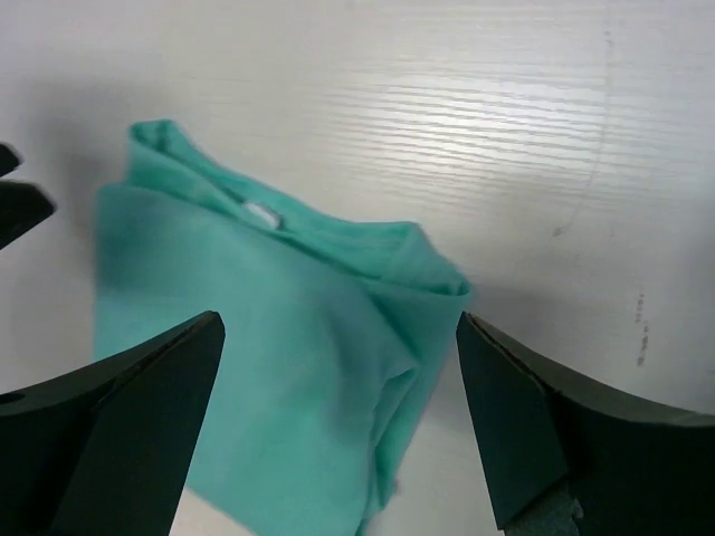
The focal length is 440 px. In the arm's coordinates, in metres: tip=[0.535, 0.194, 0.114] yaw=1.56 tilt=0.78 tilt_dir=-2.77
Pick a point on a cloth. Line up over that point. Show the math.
Cloth: at (339, 309)
Spot straight below the gripper: (408, 276)
Error right in the picture ≈ -0.038 m
Error up in the picture ≈ -0.020 m
Picture right, in the arm's axes = (cos(yaw), sin(yaw)) = (cos(1.56), sin(1.56)) = (0.011, 1.000)
Picture up, in the arm's axes = (-sin(yaw), cos(yaw)) = (-1.000, 0.011)
Move = error right * picture right + error up * picture up = -0.038 * (0.011, 1.000) + (-0.020) * (-1.000, 0.011) = (0.020, -0.038) m
New position = tip + move = (0.535, 0.194) + (0.020, -0.038) = (0.555, 0.156) m
Length of the move = sqrt(0.020^2 + (-0.038)^2) = 0.043 m
Already lined up (within 0.02 m)? 0.043 >= 0.02, so no
